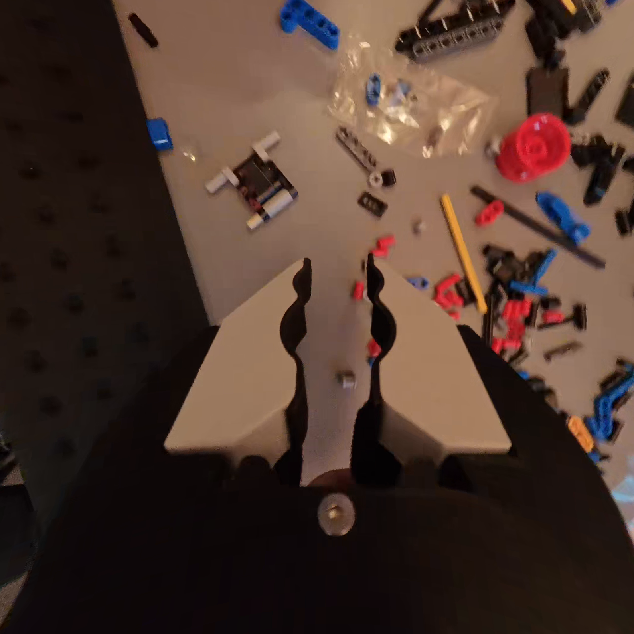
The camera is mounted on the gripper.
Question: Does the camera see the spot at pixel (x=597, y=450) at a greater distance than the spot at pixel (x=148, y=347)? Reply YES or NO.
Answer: YES

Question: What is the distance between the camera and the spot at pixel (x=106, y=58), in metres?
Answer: Somewhere near 0.153 m.

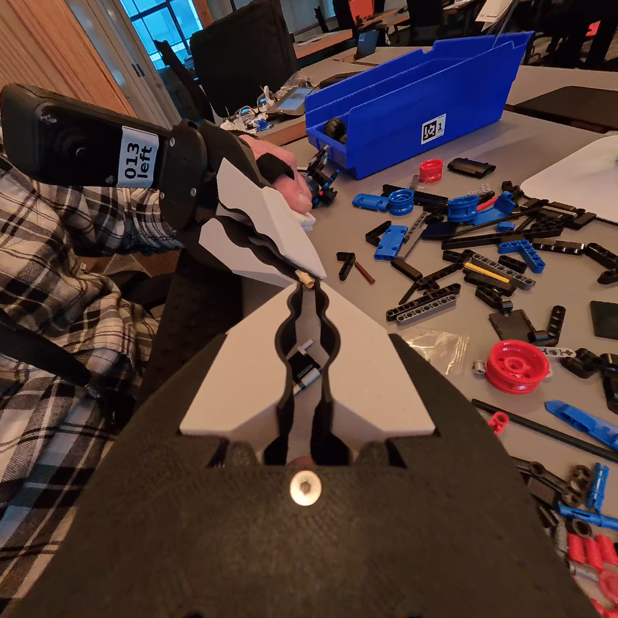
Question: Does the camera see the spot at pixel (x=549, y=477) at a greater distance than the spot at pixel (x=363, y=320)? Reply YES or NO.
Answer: YES

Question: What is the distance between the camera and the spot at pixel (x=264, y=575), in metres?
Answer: Somewhere near 0.040 m.

